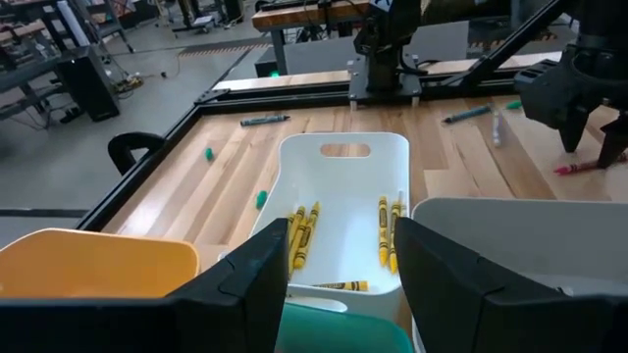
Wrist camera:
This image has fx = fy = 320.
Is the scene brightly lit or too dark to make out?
Brightly lit and easy to make out
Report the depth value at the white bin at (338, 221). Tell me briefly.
Roughly 0.36 meters.
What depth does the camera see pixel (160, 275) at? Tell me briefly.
Somewhere near 0.29 meters.
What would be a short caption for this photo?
Robot gripper over bins while sorting crayons
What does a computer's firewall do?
Filters network traffic to block unwanted connections
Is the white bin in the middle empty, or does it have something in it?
It has several yellow crayons in it.
